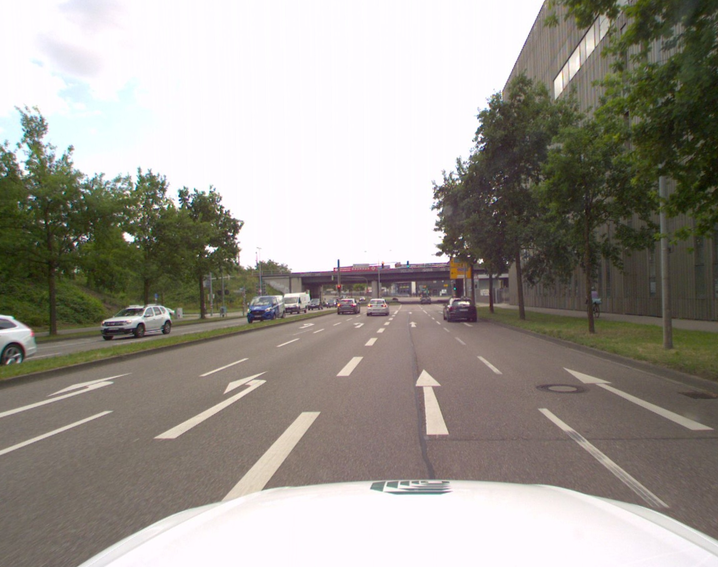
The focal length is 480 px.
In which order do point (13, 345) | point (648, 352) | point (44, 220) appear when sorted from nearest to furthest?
point (648, 352)
point (13, 345)
point (44, 220)

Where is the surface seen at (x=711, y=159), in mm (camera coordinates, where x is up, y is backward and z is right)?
(2298, -8571, 6650)

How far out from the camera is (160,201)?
1436 inches

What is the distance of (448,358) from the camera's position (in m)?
11.9

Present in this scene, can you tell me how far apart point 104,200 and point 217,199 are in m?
16.7

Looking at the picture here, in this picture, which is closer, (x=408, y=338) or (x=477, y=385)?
(x=477, y=385)

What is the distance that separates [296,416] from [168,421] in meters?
1.59

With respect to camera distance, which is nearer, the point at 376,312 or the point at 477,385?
the point at 477,385

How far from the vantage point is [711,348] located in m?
10.6

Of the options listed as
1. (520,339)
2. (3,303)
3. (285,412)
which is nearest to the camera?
(285,412)

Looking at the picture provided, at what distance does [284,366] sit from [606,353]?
765 centimetres

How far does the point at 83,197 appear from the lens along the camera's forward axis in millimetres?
26751

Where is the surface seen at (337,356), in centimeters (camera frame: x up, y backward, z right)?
(-191, -1290, -49)

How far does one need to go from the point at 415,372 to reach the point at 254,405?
3757 millimetres

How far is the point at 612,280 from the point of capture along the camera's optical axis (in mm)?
29327

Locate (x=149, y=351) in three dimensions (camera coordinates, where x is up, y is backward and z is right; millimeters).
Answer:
(-1927, -14280, -5831)

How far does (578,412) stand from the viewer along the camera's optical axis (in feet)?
19.5

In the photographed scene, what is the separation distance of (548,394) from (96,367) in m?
10.0

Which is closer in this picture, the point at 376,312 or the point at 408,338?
the point at 408,338

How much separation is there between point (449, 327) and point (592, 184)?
35.1ft

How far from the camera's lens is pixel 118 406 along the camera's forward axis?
24.5 feet

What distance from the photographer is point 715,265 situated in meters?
19.1

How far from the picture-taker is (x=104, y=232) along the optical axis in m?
29.8
